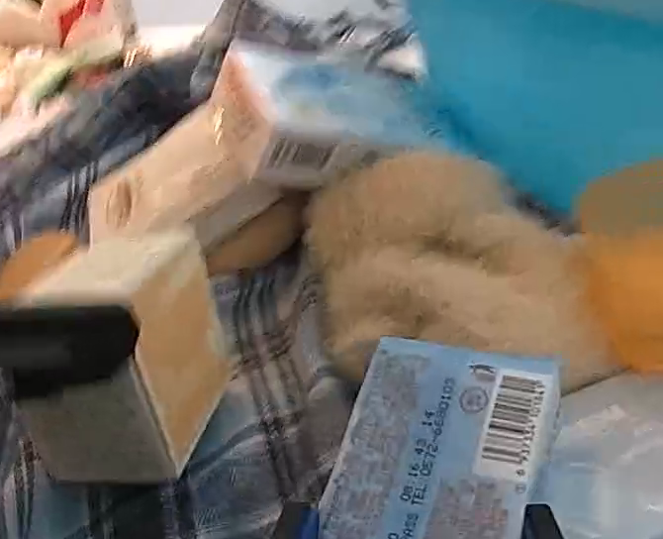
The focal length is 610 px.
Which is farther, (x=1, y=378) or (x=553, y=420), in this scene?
(x=553, y=420)

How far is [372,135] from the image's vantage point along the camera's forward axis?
0.646ft

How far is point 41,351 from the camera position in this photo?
3.92 inches

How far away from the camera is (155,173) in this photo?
22.2 cm

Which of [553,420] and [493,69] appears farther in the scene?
[493,69]

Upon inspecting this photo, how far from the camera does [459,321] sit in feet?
0.513

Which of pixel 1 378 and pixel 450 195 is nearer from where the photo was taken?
pixel 1 378

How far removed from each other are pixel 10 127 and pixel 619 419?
0.438 m

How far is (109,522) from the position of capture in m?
0.154

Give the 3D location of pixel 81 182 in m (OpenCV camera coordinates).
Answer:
(-0.124, -0.046, 0.283)

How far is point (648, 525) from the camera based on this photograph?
116mm

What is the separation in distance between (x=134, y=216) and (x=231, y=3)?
232 mm

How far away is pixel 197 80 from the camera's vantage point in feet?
0.953

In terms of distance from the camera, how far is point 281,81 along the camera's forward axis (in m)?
0.201

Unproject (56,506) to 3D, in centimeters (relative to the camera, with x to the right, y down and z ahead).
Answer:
(-8.3, 6.6, 15.7)

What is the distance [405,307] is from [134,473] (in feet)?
0.278

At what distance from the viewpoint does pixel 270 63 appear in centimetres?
20.9

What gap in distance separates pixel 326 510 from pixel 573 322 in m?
0.084

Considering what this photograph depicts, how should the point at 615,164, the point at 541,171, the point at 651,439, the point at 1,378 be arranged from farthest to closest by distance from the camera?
the point at 541,171 > the point at 615,164 > the point at 651,439 > the point at 1,378

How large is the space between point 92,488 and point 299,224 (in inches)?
4.63

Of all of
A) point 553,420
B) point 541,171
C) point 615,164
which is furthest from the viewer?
point 541,171

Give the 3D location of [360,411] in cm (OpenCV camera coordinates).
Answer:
(0.6, 2.9, 12.4)
